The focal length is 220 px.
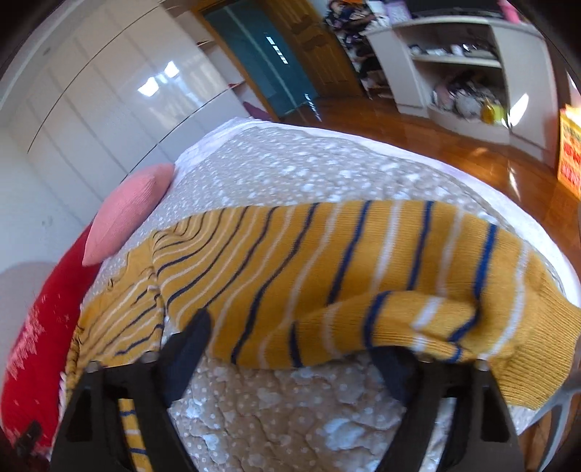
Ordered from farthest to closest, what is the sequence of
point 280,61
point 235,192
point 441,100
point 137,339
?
point 280,61, point 441,100, point 235,192, point 137,339

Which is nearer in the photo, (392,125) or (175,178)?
(175,178)

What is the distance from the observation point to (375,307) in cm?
8.8

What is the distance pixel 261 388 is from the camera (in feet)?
0.378

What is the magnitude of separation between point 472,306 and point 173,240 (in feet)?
0.990

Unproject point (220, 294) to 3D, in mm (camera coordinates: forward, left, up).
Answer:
(165, 51, -34)

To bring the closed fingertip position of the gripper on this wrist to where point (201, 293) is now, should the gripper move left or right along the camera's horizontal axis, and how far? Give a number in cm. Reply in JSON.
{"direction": "left", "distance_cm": 7.2}

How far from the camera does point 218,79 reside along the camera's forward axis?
1.580 m

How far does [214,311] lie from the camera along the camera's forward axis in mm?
154

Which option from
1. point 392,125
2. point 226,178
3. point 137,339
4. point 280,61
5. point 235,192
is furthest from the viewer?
point 280,61

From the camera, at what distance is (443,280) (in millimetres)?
87

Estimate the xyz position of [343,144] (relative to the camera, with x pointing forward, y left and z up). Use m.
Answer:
(0.237, -0.067, 0.125)

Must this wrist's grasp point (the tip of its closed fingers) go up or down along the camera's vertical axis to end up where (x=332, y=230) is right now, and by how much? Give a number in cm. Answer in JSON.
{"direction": "up", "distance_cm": 5.0}

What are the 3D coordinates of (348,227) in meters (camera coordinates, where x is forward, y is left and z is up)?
(0.144, -0.041, 0.015)

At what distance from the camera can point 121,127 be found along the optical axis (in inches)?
56.89

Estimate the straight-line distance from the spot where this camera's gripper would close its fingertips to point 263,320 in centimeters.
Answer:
1.7

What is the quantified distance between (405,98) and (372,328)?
165.6 centimetres

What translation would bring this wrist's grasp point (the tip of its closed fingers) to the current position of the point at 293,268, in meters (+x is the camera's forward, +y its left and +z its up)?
(0.018, -0.004, 0.025)

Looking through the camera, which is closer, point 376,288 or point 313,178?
point 376,288

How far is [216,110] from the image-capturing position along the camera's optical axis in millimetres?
1742

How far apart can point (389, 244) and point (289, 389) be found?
102 millimetres

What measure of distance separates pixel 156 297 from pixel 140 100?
7.235 feet

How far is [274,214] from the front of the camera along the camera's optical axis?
19.6 cm

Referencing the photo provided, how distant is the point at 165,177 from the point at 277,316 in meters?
0.733

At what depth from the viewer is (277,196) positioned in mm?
231

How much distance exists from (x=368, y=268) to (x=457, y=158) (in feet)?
3.917
